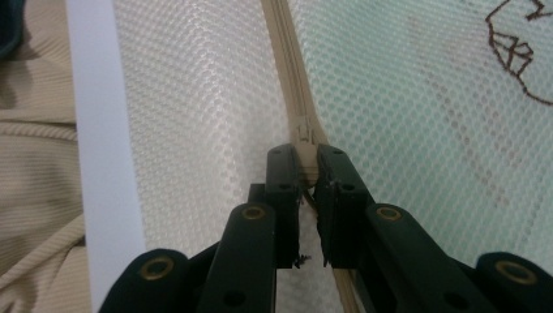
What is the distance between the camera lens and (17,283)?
180 millimetres

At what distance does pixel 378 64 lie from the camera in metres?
0.14

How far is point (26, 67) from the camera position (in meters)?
0.20

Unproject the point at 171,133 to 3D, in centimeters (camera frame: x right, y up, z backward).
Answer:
(-5.1, 1.1, -13.8)

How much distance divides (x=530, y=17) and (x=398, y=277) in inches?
6.56

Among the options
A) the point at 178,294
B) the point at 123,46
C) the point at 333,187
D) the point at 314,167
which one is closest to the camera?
the point at 178,294

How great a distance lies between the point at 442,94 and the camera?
0.457 feet

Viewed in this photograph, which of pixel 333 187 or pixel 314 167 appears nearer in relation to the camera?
pixel 333 187

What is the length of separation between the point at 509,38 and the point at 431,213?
0.10 metres

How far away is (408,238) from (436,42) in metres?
0.13

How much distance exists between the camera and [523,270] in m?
0.05

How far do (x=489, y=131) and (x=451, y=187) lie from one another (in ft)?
0.11

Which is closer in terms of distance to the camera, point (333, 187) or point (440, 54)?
point (333, 187)

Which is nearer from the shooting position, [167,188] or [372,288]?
[372,288]

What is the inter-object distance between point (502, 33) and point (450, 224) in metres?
0.10

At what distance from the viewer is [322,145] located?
0.341 ft

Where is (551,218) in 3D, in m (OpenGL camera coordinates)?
(0.124, -0.028, -0.127)

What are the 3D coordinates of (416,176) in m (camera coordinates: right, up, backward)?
(0.066, -0.010, -0.132)

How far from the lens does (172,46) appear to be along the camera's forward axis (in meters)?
0.14

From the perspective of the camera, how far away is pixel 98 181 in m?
0.13

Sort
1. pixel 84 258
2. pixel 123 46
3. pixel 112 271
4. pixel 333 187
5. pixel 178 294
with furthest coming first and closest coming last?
pixel 84 258, pixel 123 46, pixel 112 271, pixel 333 187, pixel 178 294

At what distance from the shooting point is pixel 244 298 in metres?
0.05

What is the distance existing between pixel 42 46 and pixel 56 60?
0.50 inches
